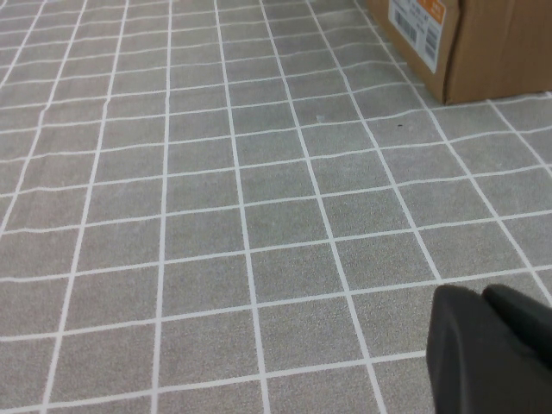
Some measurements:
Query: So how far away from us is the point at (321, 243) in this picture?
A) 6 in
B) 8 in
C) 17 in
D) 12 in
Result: D
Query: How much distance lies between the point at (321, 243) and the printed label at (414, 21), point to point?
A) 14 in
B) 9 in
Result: B
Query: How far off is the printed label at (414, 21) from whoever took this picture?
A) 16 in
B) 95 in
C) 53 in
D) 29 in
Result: A
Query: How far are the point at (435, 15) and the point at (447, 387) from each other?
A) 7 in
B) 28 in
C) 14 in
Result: C
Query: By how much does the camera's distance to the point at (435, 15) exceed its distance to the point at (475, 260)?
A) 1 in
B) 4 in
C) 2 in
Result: B
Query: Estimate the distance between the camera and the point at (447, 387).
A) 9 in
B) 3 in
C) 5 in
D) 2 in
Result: B
